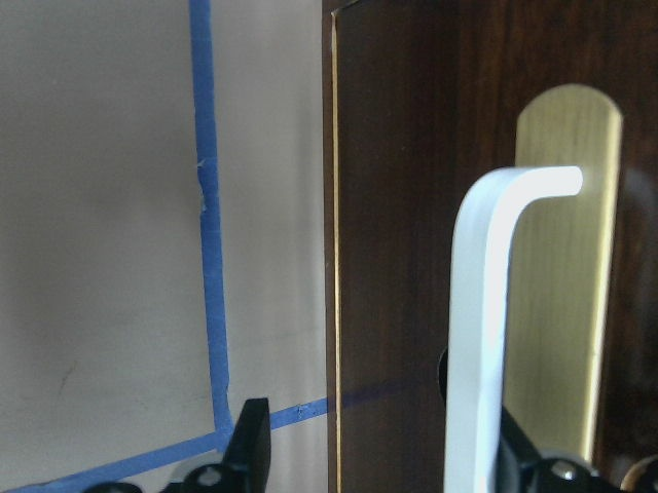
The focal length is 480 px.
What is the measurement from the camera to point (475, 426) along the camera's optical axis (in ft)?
0.418

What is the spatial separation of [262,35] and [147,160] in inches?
3.34

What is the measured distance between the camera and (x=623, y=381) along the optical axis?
125 millimetres

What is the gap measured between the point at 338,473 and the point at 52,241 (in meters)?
0.201

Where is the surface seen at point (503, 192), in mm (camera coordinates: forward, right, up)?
(117, 42, 14)

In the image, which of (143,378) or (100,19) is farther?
(143,378)

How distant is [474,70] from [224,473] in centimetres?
14.5

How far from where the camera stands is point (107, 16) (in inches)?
7.99

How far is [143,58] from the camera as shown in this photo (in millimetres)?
212

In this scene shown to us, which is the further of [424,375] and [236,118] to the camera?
[236,118]

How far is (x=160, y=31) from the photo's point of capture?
21.4 cm

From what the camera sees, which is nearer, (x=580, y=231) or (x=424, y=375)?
(x=580, y=231)

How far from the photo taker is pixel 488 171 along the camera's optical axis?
0.532 feet

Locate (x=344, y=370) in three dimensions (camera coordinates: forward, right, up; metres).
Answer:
(0.265, 0.007, -0.068)

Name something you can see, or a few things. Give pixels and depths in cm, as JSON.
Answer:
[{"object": "white curved handle", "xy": [479, 339], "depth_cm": 12.3}]

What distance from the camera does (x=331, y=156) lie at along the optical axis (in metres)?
0.254

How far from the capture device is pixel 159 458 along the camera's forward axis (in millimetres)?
242

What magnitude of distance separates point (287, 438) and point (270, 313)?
3.03 inches
